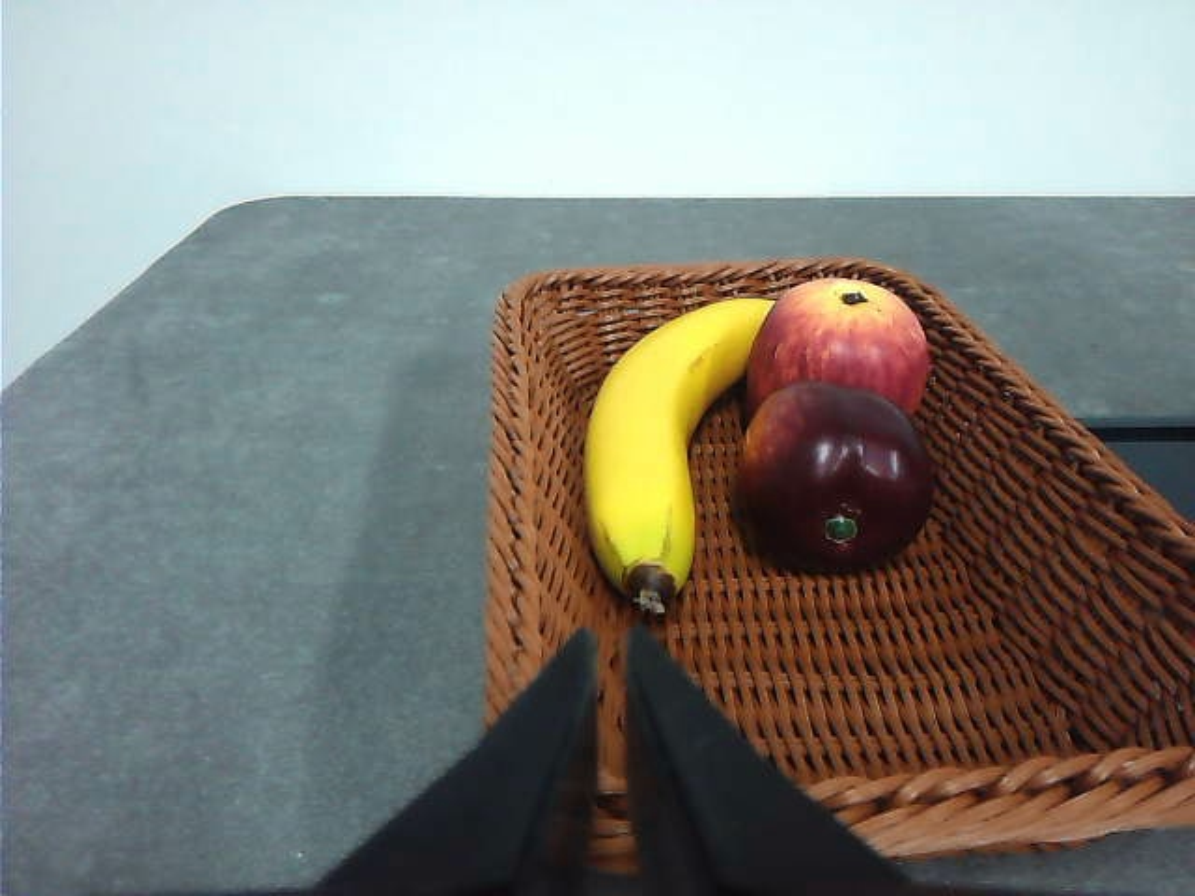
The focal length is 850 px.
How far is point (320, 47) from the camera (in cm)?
64.2
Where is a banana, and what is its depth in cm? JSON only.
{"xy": [654, 396], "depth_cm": 32.0}
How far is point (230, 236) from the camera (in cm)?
62.7
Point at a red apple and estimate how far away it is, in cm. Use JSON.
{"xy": [841, 331], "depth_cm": 32.0}
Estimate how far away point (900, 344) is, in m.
0.324
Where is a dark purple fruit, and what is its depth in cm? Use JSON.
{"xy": [835, 471], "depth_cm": 27.4}
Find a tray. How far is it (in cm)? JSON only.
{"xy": [984, 691], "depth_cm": 25.9}
